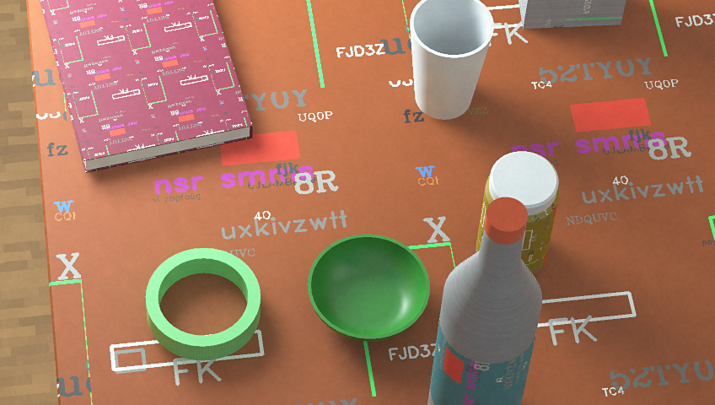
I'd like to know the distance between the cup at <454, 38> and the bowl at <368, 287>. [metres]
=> 0.25 metres
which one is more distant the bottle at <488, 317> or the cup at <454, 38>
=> the cup
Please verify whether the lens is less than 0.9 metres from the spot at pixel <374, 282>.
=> no
